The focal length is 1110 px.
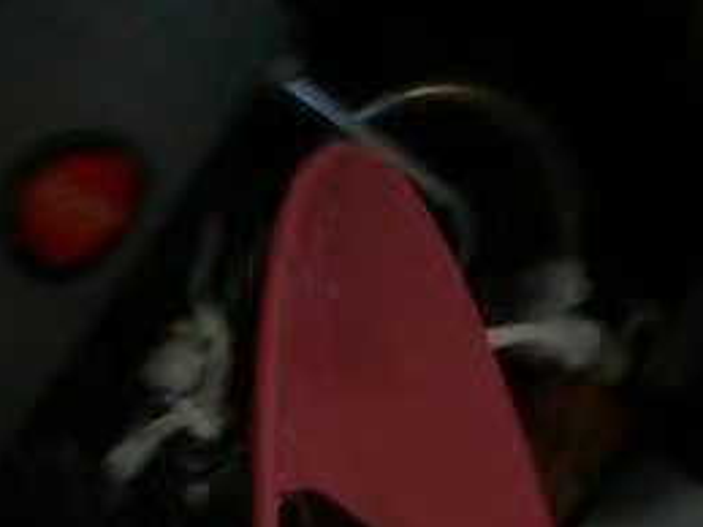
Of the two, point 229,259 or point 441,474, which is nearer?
point 441,474

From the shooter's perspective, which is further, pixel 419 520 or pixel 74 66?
pixel 74 66

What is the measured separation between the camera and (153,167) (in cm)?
33.7

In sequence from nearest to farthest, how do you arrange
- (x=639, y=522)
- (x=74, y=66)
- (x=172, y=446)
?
(x=74, y=66)
(x=172, y=446)
(x=639, y=522)

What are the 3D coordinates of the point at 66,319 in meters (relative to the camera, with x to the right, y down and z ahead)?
(-0.091, 0.017, 0.344)

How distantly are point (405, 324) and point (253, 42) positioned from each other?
158mm

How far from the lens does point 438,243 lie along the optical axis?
21.3 cm

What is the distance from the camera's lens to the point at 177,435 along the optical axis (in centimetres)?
57.1

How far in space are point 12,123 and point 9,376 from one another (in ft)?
0.281

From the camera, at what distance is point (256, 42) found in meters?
0.347

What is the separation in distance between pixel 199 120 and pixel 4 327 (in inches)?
3.46

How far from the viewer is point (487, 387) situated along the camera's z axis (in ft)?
0.782

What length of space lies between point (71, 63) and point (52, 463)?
304mm

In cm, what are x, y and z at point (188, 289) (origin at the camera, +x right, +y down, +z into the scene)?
(-8.7, 1.3, 58.3)

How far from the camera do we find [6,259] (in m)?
0.314

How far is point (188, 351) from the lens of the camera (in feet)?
1.873

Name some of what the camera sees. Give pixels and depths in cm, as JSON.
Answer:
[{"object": "pink plate", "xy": [411, 479], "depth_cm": 22.5}]

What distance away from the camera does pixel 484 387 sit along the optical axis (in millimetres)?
238
